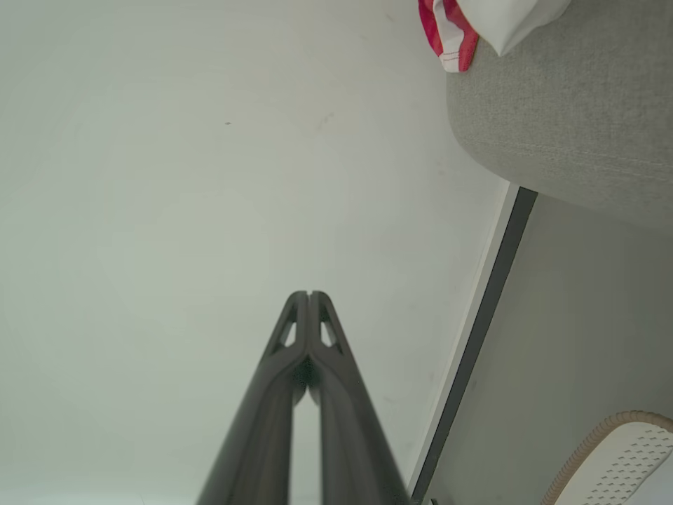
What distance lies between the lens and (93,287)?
2.133ft

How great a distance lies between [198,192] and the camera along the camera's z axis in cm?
61.4

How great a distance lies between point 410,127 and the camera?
622 mm

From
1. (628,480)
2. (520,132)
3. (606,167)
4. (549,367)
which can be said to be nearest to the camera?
(606,167)

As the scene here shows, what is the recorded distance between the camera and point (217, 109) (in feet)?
1.872

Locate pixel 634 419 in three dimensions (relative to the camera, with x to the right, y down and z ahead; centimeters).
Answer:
(29.8, 16.6, 33.5)

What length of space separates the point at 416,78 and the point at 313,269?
0.384 m

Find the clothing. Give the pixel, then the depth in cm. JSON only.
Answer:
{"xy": [451, 34], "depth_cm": 30.7}

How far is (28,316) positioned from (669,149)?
962 millimetres

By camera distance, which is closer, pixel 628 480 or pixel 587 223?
pixel 628 480

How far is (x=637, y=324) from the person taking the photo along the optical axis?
0.482 m

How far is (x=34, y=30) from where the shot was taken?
494 millimetres

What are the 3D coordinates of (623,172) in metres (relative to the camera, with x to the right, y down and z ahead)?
(0.155, -0.043, 0.193)

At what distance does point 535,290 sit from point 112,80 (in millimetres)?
839

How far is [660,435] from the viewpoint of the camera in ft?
1.152

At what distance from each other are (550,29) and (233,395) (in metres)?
0.840

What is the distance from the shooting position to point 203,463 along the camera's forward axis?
835 mm
